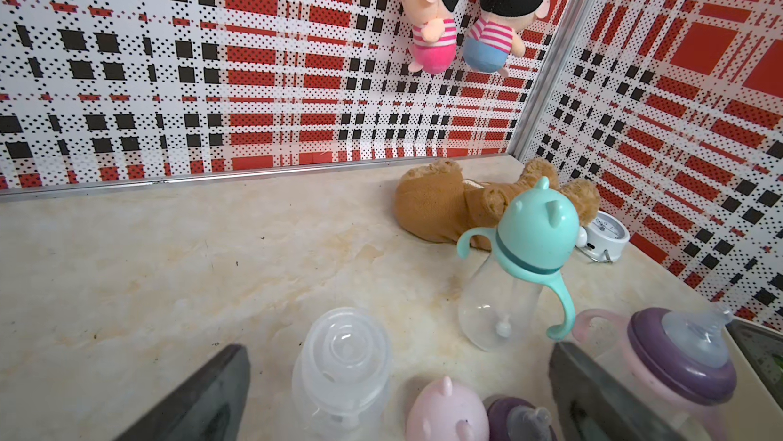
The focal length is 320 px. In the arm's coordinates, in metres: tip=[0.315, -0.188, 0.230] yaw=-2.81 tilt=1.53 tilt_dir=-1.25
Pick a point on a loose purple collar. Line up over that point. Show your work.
Loose purple collar: at (522, 434)
Where the gripper would land: below the image
Offset right in the image ≈ 0.155 m
Offset up in the image ≈ 0.078 m
Image right, in the arm's axes = (cos(yaw), sin(yaw)) = (cos(-2.81), sin(-2.81)) = (-0.946, -0.326)
Image up, in the arm's axes = (-sin(yaw), cos(yaw)) = (0.326, -0.946)
Move = offset right × image right + offset up × image up = 0.155 × (-0.946, -0.326) + 0.078 × (0.326, -0.946) = (-0.121, -0.124) m
New position = tip + move = (0.315, -0.188) + (-0.121, -0.124) = (0.194, -0.312) m
Length of the move = √((-0.121)² + (-0.124)²) = 0.173 m
Lined up already (within 0.02 m)? 0.173 ≥ 0.02, so no
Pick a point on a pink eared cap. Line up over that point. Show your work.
Pink eared cap: at (447, 424)
Where the gripper would land: below the image
Offset right in the image ≈ 0.081 m
Offset up in the image ≈ 0.068 m
Image right, in the arm's axes = (cos(yaw), sin(yaw)) = (cos(-2.81), sin(-2.81)) = (-0.946, -0.326)
Image up, in the arm's axes = (-sin(yaw), cos(yaw)) = (0.326, -0.946)
Move = offset right × image right + offset up × image up = 0.081 × (-0.946, -0.326) + 0.068 × (0.326, -0.946) = (-0.054, -0.091) m
New position = tip + move = (0.315, -0.188) + (-0.054, -0.091) = (0.261, -0.279) m
Length of the move = √((-0.054)² + (-0.091)²) = 0.106 m
Lined up already (within 0.02 m)? 0.106 ≥ 0.02, so no
